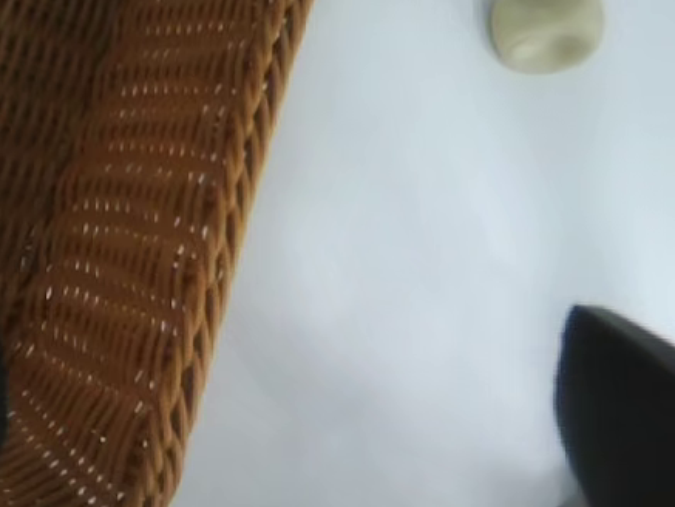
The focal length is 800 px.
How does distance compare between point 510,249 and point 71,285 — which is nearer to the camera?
point 71,285

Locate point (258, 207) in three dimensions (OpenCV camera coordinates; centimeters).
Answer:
(-3.7, -2.2, 37.1)

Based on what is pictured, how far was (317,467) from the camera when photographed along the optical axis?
1.390 ft

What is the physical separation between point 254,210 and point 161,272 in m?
0.119

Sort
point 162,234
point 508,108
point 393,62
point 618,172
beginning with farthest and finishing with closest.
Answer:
1. point 618,172
2. point 508,108
3. point 393,62
4. point 162,234

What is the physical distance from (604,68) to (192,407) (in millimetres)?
401

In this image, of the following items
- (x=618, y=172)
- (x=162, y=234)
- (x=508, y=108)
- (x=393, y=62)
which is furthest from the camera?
(x=618, y=172)

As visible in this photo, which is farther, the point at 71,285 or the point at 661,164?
the point at 661,164

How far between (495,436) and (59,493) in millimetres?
340

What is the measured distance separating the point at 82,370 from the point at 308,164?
0.520ft

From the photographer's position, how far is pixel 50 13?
285 millimetres

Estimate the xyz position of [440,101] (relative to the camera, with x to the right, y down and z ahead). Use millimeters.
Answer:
(57, -84, 438)

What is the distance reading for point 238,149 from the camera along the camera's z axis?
24.8 cm

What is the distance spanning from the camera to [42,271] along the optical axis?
288 mm

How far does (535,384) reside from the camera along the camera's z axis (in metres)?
0.542

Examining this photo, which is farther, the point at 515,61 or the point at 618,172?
the point at 618,172

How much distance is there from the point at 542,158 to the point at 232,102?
0.298 meters

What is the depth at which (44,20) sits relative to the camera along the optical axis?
0.935 feet

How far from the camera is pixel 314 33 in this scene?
0.375 m

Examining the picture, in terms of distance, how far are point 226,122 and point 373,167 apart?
16.7 cm

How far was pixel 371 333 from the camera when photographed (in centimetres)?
43.1

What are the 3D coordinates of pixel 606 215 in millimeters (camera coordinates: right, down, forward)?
(185, -27, 564)

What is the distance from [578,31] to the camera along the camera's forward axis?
0.474 meters
